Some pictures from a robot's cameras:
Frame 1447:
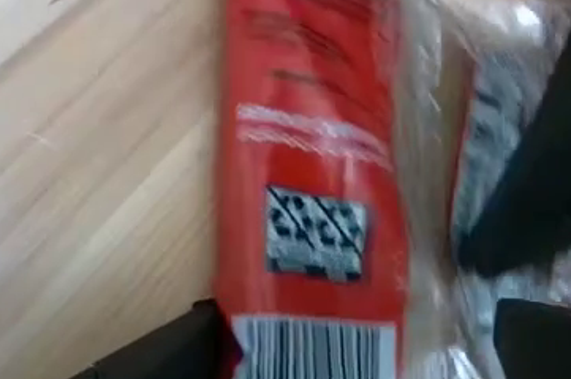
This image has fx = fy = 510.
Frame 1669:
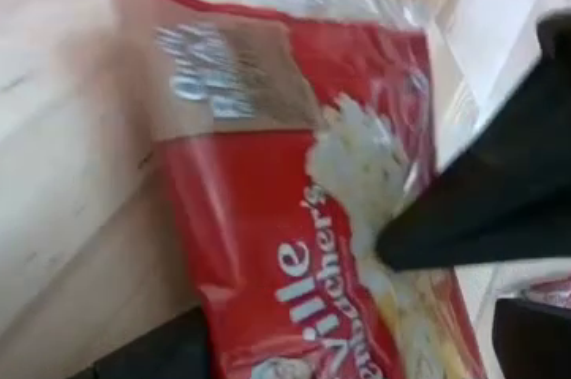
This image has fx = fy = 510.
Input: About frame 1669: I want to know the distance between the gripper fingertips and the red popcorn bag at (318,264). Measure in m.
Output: ~0.016m
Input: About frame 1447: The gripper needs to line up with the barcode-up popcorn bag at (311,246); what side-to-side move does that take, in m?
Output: 0.009m left
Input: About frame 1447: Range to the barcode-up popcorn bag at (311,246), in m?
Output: ~0.103m
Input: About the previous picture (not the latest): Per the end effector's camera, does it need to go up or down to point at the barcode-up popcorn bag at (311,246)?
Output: up
